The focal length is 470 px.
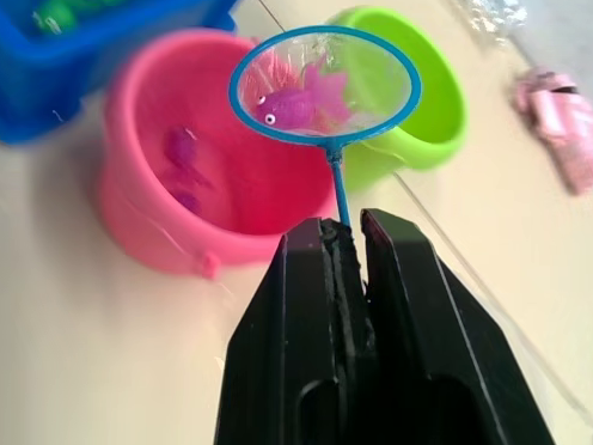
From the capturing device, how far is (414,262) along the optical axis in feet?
0.230

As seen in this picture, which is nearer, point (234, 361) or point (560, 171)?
point (234, 361)

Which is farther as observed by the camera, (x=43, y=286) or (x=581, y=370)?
(x=581, y=370)

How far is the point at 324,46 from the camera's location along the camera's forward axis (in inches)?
7.66

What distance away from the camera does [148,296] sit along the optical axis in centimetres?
25.9

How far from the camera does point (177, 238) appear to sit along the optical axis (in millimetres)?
202

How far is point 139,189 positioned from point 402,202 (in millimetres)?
255

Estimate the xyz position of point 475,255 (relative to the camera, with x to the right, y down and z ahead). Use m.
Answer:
(0.165, 0.030, 0.426)

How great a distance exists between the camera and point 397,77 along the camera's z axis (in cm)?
18.7

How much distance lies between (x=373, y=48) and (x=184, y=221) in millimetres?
108

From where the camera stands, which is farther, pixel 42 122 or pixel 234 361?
pixel 42 122

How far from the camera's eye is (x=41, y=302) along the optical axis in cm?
23.3

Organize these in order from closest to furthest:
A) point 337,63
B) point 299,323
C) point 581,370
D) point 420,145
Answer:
point 299,323, point 337,63, point 420,145, point 581,370

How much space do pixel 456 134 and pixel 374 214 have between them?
232mm

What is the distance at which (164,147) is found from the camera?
0.896 feet

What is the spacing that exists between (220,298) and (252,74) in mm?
139

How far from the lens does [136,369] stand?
0.247 m

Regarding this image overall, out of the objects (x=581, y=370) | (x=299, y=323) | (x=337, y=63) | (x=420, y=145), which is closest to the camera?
(x=299, y=323)

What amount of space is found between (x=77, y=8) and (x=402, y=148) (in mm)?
213

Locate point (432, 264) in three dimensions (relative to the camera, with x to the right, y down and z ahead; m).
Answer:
(0.021, 0.006, 0.070)

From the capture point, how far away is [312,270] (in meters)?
0.070

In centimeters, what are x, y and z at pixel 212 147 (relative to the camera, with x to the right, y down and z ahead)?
(-5.1, -4.6, 28.5)

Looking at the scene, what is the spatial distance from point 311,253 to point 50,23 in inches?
10.77
